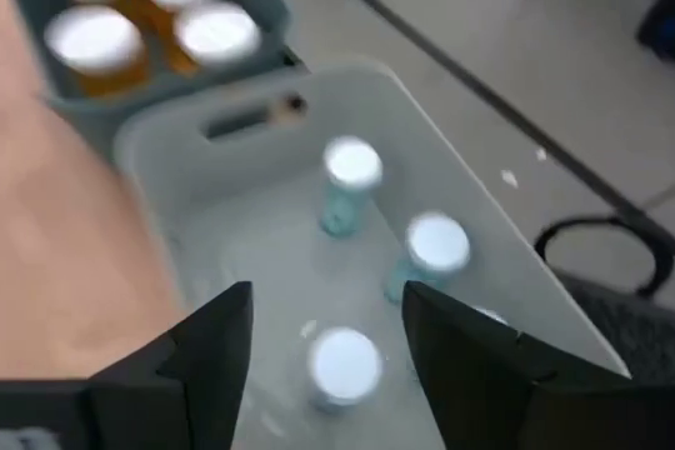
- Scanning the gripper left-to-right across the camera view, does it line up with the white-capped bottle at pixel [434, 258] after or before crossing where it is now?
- After
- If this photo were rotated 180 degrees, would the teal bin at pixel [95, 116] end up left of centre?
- No
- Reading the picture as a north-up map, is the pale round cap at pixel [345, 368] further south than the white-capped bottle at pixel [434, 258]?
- Yes
